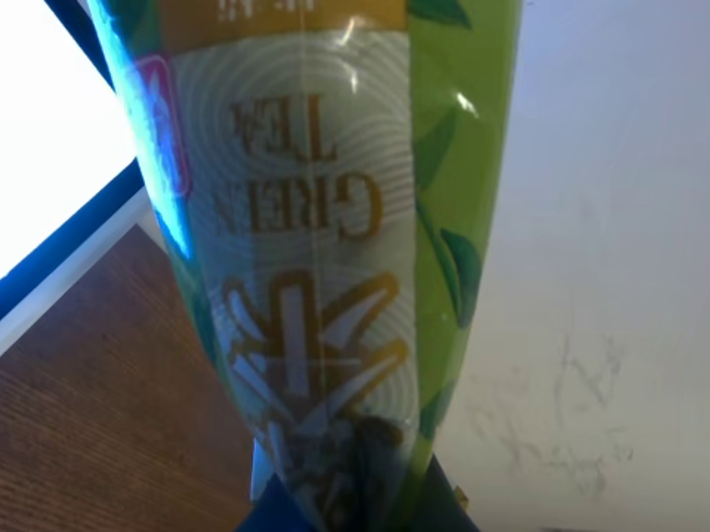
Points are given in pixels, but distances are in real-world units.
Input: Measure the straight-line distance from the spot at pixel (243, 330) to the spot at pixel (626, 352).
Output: The distance is about 254 mm.
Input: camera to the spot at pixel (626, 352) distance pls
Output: Roughly 257 mm.
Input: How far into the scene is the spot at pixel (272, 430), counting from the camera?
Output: About 67 mm from the camera.
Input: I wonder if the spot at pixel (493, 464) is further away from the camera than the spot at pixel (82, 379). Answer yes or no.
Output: yes
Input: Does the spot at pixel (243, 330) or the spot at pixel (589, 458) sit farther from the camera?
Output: The more distant is the spot at pixel (589, 458).
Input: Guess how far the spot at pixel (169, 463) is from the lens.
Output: It's 242 mm away.
